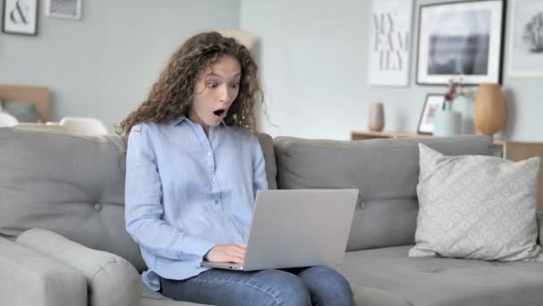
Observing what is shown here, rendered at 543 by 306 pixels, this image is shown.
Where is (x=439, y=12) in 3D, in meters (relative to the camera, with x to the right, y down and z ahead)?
(1.20, -1.00, 5.58)

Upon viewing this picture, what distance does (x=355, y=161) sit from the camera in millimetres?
2871

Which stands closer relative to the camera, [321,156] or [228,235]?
[228,235]

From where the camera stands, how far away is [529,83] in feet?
16.4

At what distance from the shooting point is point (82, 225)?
225 cm

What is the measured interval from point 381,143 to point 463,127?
2584 mm

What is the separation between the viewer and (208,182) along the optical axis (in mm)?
2217

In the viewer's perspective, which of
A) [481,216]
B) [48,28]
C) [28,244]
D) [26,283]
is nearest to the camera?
[26,283]

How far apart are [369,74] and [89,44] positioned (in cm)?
265

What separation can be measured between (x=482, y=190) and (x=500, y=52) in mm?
2573

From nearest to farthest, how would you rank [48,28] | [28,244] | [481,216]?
[28,244] → [481,216] → [48,28]

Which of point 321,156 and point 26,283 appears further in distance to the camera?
point 321,156

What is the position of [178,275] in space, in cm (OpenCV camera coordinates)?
(-24, 32, 204)

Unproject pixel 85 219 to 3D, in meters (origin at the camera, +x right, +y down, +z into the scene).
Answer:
(-0.54, 0.19, 2.27)

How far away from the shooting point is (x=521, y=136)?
5023 millimetres

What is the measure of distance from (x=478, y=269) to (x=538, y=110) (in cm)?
260

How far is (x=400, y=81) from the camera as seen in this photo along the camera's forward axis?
5910 mm

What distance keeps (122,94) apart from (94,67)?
1.23ft

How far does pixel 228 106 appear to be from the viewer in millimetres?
2240

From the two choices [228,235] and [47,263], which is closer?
[47,263]

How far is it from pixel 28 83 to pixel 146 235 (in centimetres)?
520

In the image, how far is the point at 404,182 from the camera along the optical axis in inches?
117

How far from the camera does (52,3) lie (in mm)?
6934
